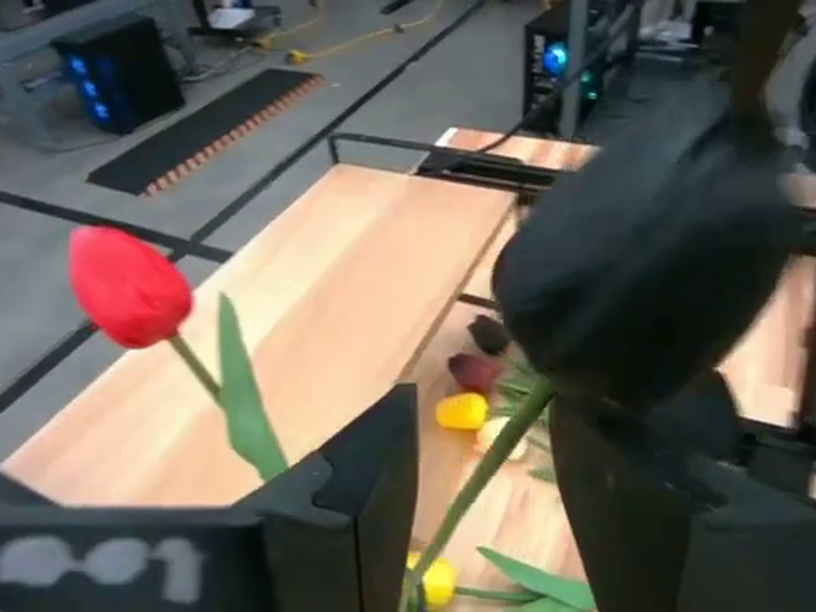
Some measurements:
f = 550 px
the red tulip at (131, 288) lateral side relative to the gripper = left
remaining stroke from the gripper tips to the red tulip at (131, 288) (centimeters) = 9
